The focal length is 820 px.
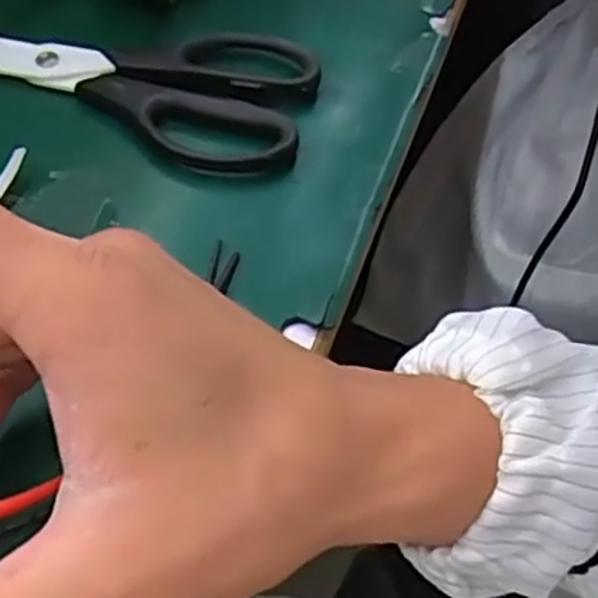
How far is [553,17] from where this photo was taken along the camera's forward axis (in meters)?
0.61

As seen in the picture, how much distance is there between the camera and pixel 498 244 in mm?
614

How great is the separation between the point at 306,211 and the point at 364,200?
0.02m

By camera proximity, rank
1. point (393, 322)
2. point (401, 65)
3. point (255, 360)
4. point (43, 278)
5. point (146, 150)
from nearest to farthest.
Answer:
point (43, 278)
point (255, 360)
point (146, 150)
point (401, 65)
point (393, 322)

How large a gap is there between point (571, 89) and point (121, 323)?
503mm

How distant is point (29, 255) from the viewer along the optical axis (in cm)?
16.5

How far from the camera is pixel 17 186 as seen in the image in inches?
12.22

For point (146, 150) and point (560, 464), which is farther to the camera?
point (146, 150)

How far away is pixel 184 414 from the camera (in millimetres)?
166

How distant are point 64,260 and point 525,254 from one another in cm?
48.4

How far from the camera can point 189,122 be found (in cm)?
33.8

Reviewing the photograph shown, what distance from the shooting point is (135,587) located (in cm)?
15.7

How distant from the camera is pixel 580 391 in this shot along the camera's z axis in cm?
23.5

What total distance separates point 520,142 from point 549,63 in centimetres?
7.2

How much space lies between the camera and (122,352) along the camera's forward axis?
0.536 ft

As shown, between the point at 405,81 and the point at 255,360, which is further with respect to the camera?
the point at 405,81

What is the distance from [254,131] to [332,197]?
0.147 ft

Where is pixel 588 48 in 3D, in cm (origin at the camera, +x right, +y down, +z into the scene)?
(20.2, -17.5, 57.0)

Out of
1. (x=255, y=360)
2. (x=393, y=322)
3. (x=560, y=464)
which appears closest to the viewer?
(x=255, y=360)

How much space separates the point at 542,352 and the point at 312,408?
81 millimetres

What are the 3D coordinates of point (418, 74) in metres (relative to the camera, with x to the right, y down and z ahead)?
(0.054, -0.101, 0.363)

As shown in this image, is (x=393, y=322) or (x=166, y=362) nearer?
(x=166, y=362)

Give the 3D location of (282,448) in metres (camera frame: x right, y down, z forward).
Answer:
(-0.004, 0.031, 0.176)
